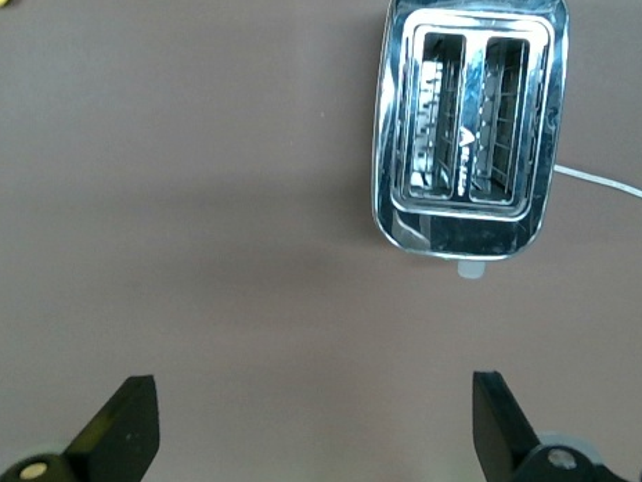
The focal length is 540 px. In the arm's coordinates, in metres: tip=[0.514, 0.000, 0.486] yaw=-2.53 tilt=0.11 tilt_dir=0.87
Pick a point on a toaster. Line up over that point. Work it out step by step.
Toaster: at (472, 151)
Spot straight below the gripper: (372, 204)
Gap right in the picture: about 0.086 m
Gap up in the picture: about 0.047 m
Picture right, in the arm's axes = (cos(yaw), sin(yaw)) = (cos(-2.53), sin(-2.53)) = (-0.819, -0.574)
Picture up, in the arm's axes = (-sin(yaw), cos(yaw)) = (0.574, -0.819)
Move = gap right * picture right + gap up * picture up = 0.086 * (-0.819, -0.574) + 0.047 * (0.574, -0.819) = (-0.043, -0.088) m
Goal = tip + move = (0.514, 0.000) + (-0.043, -0.088) = (0.471, -0.088) m
Distance to move = sqrt((-0.043)^2 + (-0.088)^2) = 0.098 m
Already lined up (within 0.02 m)? 0.098 >= 0.02, so no
